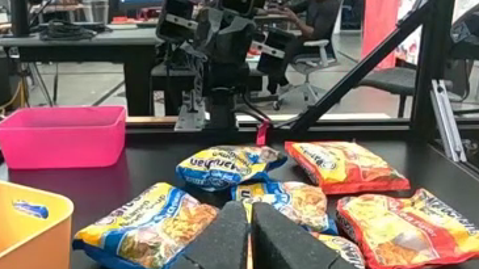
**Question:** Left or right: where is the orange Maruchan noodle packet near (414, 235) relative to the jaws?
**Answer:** right

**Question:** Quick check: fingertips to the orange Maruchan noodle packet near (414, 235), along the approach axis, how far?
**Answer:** roughly 9.4 inches

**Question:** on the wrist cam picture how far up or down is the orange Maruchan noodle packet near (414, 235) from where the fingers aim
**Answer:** down: 6.0 inches

